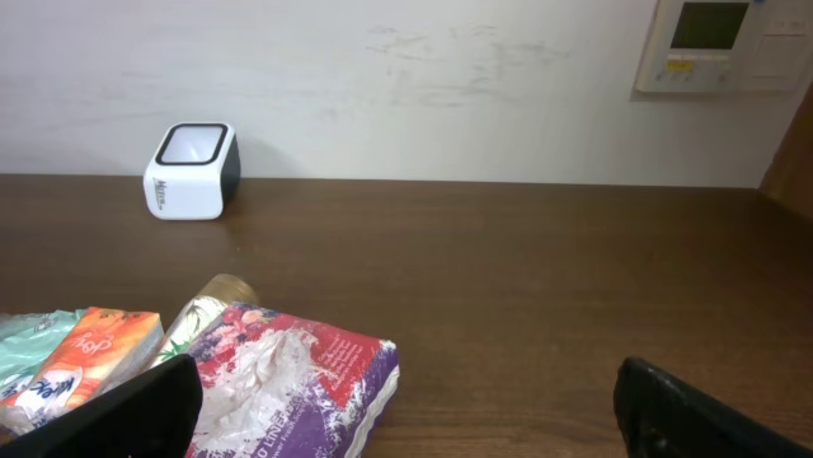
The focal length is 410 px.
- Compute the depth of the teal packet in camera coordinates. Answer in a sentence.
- The camera is 11.0 in from the teal packet.
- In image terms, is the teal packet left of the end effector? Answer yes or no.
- yes
